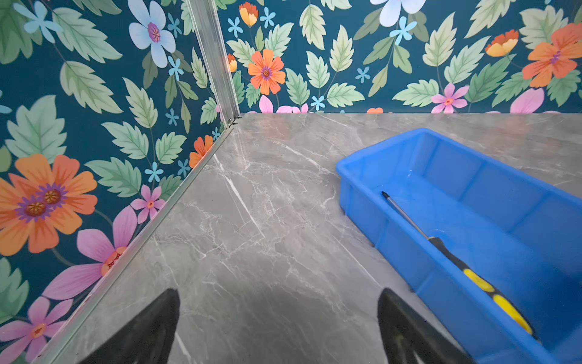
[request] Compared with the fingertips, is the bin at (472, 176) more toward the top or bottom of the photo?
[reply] top
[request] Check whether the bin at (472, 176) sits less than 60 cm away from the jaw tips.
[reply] yes
